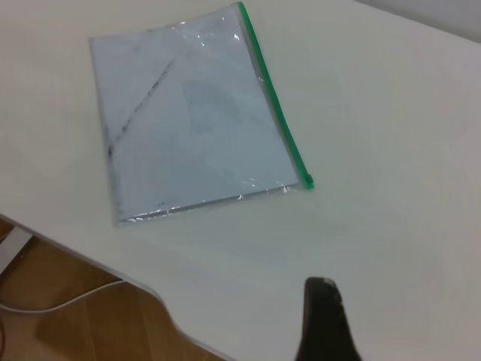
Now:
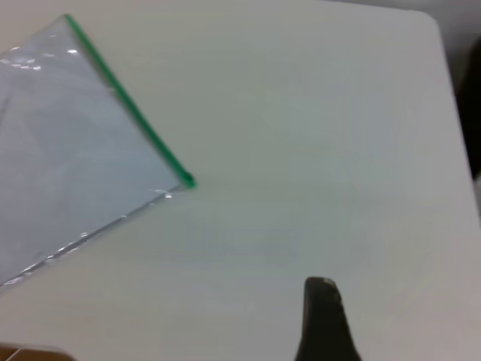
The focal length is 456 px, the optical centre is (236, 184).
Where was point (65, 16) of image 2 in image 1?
[238, 4]
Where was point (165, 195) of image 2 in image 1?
[283, 189]
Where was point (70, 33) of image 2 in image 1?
[238, 20]
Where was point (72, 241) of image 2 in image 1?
[192, 202]
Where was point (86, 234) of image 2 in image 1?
[204, 200]
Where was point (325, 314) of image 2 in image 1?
on the gripper
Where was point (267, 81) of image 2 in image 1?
[411, 110]
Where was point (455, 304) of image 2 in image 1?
out of view
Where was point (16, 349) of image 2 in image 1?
[121, 279]
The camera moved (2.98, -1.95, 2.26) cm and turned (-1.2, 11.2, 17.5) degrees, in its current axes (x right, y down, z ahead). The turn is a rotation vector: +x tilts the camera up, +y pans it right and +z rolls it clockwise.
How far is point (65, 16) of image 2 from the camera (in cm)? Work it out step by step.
Same point in image 1: (238, 4)
Lens distortion: small
Without the rotation = (238, 4) rotated by (1.2, -11.2, -17.5) degrees = (90, 9)
Parallax in x = 90 - 65 = 25 px
Pixels from centre = 90 - 236 = -146 px
Depth = (focal length * move right - pixels from centre * move ahead) / parallax = (456 * 2.98 - (-146) * 2.26) / 25 = (1358.88 - (-329.96)) / 25 = 1688.84 / 25 = 67.6 cm
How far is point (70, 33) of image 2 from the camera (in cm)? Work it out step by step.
Same point in image 1: (238, 20)
Lens distortion: small
Without the rotation = (238, 20) rotated by (1.2, -11.2, -17.5) degrees = (95, 25)
Parallax in x = 95 - 70 = 25 px
Pixels from centre = 95 - 236 = -141 px
Depth = (focal length * move right - pixels from centre * move ahead) / parallax = (456 * 2.98 - (-141) * 2.26) / 25 = (1358.88 - (-318.66)) / 25 = 1677.54 / 25 = 67.1 cm
